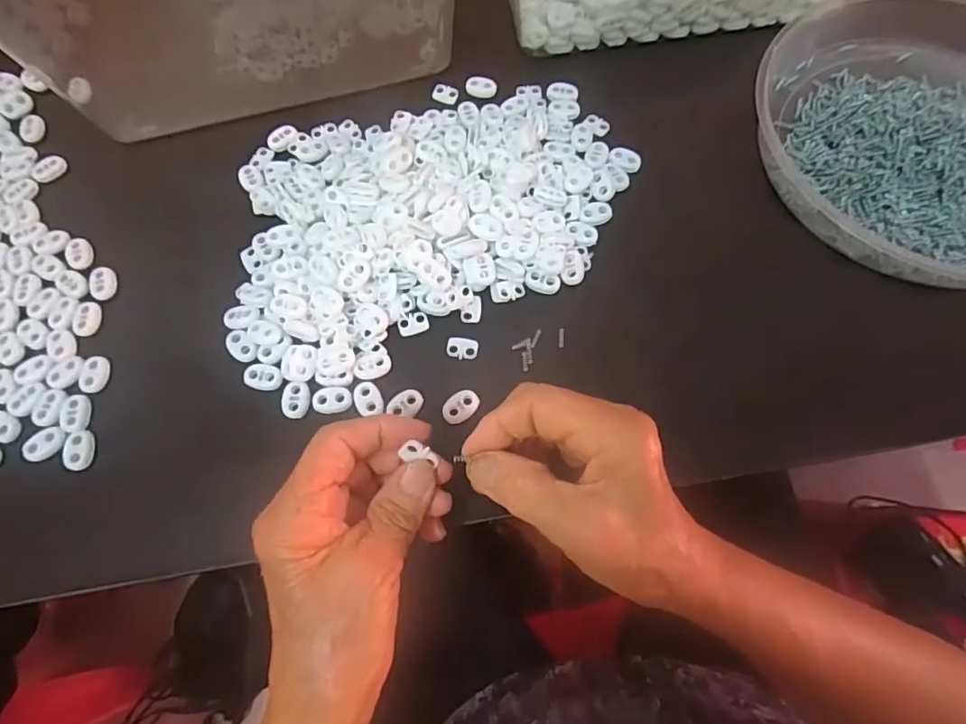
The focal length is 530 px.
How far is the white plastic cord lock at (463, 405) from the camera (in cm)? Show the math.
Edge pixels: (475, 392), (446, 421)
Real size ≈ 2.4 cm
Size in the image = √((475 - 446)² + (421 - 392)²) = 41 px
Depth = focal length × real size / size in the image = 530 × 2.4 / 41 = 31.0 cm
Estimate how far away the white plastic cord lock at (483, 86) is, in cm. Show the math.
Edge pixels: (465, 87), (497, 87)
Real size ≈ 2.3 cm
Size in the image = 497 - 465 = 32 px
Depth = focal length × real size / size in the image = 530 × 2.3 / 32 = 38.1 cm
